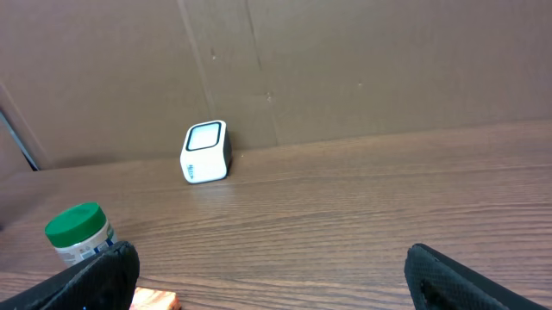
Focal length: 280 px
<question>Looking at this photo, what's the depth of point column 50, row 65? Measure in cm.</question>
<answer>About 71.9 centimeters.</answer>
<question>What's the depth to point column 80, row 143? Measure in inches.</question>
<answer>It's about 32.3 inches away.</answer>
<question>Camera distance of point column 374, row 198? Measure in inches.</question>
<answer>That's 16.1 inches.</answer>
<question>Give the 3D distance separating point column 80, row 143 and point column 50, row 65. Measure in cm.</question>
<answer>About 22.2 centimeters, straight-line.</answer>
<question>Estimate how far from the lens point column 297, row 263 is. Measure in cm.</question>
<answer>32.8 centimeters or so.</answer>
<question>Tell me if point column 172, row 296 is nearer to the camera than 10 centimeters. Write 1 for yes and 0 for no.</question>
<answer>0</answer>
